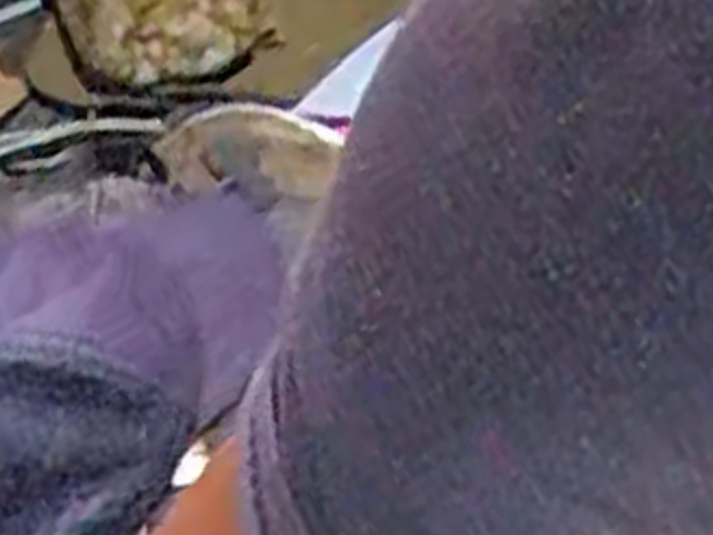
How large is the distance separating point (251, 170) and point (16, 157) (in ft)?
0.497

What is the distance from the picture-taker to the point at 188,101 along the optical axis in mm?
921

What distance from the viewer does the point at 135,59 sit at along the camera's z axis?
0.891 metres

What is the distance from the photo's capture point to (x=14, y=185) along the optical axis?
895mm

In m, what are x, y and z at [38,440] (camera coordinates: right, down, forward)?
(-0.136, 0.074, 0.678)

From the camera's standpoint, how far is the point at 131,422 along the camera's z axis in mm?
700

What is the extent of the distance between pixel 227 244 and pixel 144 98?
5.78 inches

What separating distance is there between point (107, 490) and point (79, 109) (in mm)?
323

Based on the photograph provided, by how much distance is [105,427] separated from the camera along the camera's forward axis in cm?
69.3

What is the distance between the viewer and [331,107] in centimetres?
90.5

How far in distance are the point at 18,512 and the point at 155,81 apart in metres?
0.310

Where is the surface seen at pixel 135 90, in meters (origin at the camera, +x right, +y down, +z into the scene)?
(-0.127, -0.101, 0.904)

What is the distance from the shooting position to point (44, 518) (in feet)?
2.249

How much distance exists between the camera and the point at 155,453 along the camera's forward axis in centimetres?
70.9

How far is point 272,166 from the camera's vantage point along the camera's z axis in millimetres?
863

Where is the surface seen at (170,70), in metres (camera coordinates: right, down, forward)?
(-0.107, -0.113, 0.906)
